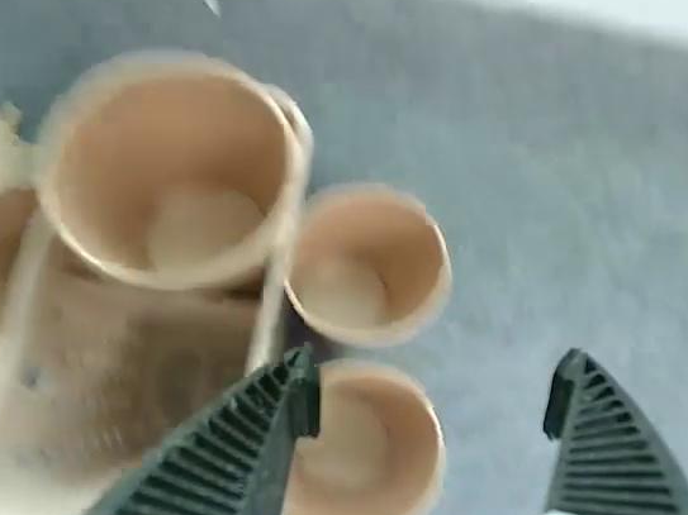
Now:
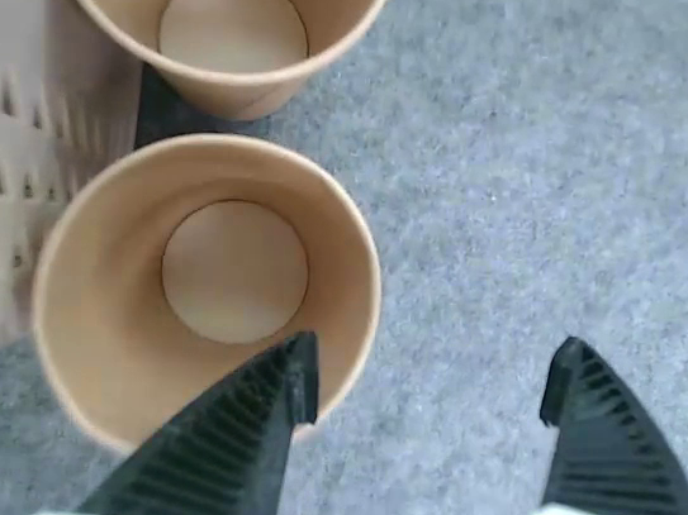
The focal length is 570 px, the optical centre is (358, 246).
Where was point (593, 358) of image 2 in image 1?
on the gripper
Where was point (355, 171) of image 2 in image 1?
[419, 372]
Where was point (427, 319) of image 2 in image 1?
[472, 480]
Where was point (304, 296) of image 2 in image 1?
[386, 460]
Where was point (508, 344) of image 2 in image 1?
[532, 501]
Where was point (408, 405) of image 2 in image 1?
out of view
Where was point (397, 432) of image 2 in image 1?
out of view
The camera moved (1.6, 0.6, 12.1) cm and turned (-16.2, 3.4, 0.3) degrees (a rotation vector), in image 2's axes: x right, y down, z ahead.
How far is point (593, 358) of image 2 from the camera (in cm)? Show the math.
Match in image 1: it moves with the camera, so can't triangulate
Depth ≈ 11.2 cm
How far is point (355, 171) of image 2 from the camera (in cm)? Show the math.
Match in image 1: (419, 372)
Lens distortion: small
Corrected for the turn = (419, 372) rotated by (16.2, -3.4, -0.3) degrees = (384, 208)
Parallax in y = 208 − 171 = 37 px
Pixels from centre = 208 − 246 = -38 px
Depth = (focal length × move down − pixels from centre × move ahead) ÷ parallax = (570 × 0.6 − (-38) × 12.1) ÷ 37 = (342 − (-459.8)) ÷ 37 = 801.8 ÷ 37 = 21.7 cm
